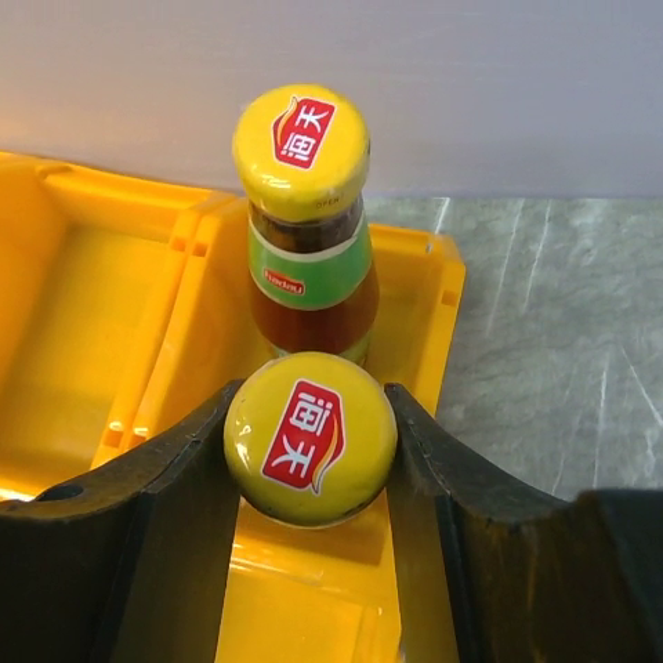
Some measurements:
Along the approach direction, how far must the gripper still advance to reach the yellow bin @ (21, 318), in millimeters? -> 119 mm forward.
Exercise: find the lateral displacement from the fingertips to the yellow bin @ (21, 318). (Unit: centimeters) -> About 17.4 cm left, I think.
